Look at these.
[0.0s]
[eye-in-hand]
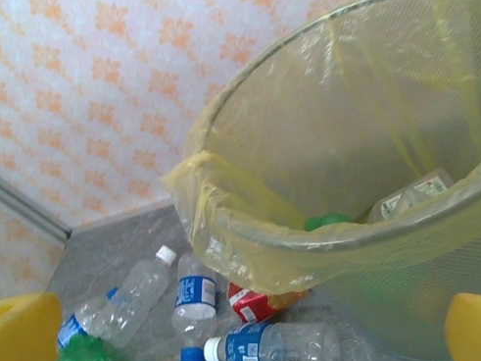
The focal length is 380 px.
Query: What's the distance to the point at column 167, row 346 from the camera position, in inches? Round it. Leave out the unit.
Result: 23
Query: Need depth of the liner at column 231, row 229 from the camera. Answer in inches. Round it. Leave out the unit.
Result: 10
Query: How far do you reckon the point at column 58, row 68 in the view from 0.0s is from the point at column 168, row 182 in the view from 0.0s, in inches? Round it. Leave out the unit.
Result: 18
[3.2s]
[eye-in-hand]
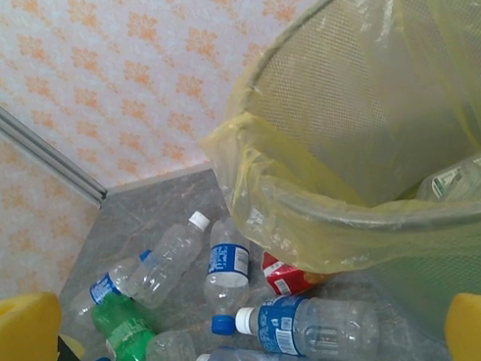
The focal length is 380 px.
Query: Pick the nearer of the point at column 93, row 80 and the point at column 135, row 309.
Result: point at column 135, row 309
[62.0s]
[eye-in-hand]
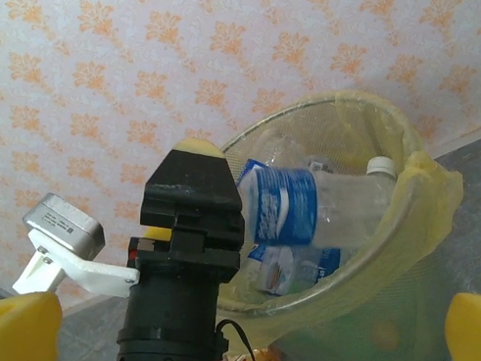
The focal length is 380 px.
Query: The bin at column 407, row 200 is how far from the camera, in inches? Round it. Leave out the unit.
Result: 11
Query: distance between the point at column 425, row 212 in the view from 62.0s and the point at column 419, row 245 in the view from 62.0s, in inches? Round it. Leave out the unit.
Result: 1
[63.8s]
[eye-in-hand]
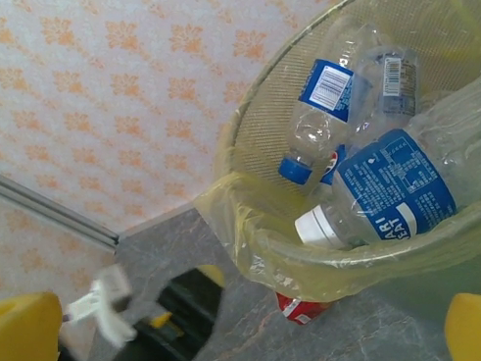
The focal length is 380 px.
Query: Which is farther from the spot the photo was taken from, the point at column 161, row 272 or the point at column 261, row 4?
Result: point at column 161, row 272
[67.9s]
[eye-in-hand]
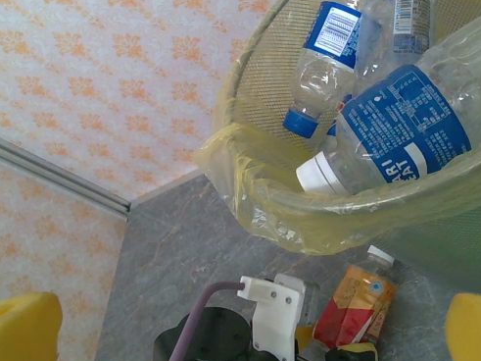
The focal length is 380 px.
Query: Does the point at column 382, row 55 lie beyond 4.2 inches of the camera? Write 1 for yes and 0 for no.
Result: 1
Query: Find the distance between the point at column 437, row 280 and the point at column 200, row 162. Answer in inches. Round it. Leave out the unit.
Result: 11
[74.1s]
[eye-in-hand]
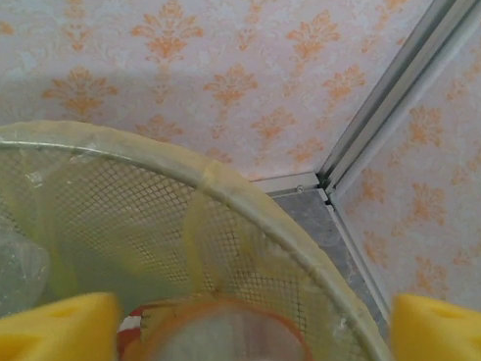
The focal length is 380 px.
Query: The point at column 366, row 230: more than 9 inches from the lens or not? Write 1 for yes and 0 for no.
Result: 1
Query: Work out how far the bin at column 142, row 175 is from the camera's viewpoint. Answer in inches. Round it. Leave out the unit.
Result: 6
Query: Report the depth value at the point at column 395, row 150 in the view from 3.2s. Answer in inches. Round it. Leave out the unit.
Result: 17
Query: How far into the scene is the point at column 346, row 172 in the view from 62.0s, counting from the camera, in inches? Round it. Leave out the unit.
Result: 19
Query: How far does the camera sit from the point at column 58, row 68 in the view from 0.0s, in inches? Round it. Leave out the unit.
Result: 25
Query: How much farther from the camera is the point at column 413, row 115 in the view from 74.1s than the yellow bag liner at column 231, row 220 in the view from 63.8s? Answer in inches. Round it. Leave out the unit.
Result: 7
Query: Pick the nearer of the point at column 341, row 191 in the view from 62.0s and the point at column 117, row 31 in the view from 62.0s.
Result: point at column 341, row 191 in the view from 62.0s
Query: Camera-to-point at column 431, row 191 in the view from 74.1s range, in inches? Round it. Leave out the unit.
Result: 18
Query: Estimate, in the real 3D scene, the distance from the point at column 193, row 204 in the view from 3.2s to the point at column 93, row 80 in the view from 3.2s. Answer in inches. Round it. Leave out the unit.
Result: 12
